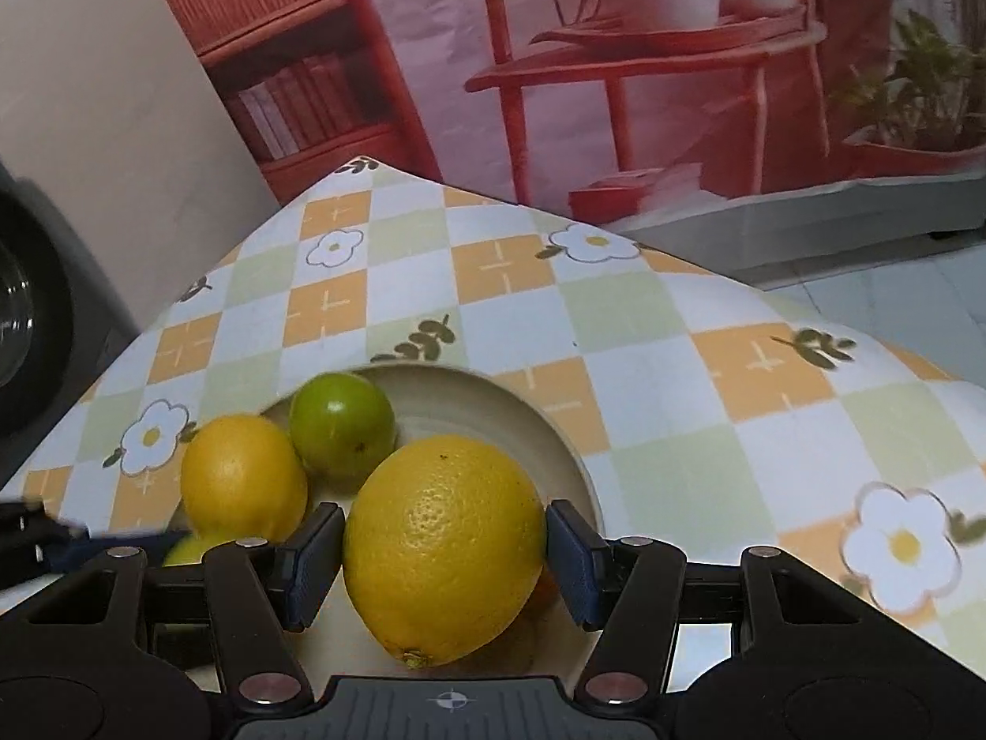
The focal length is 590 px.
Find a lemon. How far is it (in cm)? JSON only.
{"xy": [442, 548], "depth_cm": 12.5}
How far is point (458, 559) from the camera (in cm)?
12.5
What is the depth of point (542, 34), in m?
0.57
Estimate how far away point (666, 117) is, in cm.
63.9
